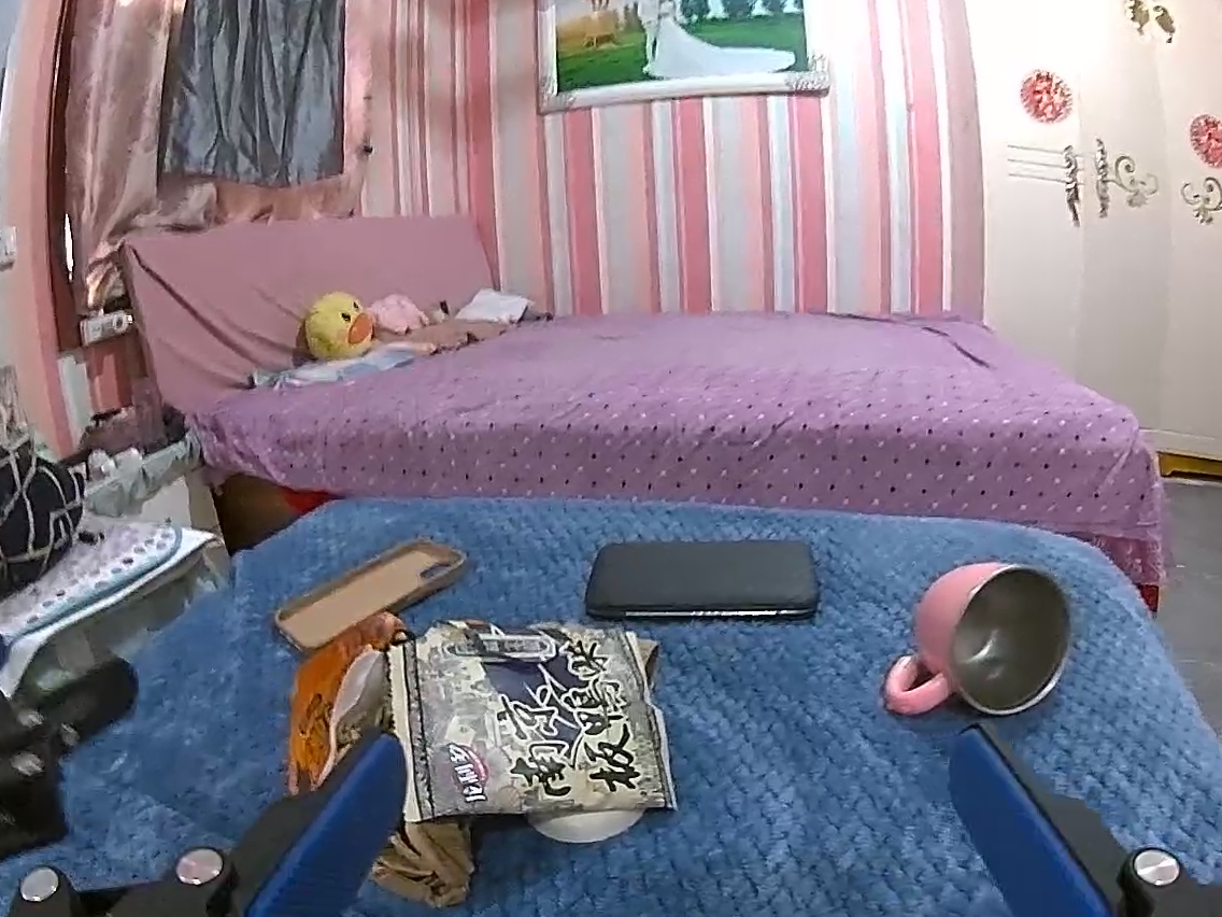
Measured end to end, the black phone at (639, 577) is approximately 151mm.
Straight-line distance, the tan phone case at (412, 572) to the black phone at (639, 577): 182mm.
